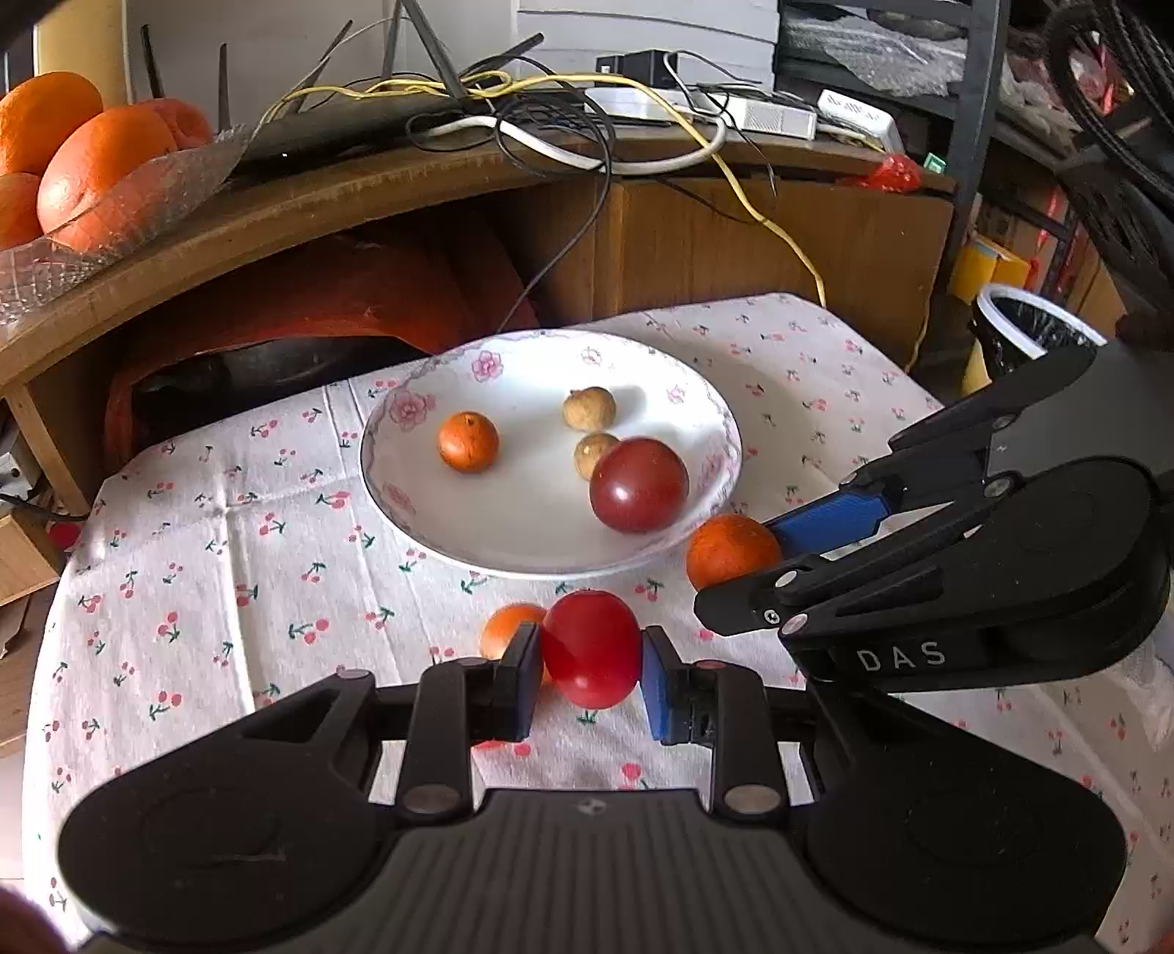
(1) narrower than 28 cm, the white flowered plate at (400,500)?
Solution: yes
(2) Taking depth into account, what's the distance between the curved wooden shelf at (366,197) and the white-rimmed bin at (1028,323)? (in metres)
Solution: 0.79 m
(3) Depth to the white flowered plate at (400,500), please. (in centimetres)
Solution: 24 cm
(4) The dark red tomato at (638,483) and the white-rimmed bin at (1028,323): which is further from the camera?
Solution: the white-rimmed bin
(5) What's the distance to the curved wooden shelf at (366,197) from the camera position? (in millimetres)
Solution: 234 mm
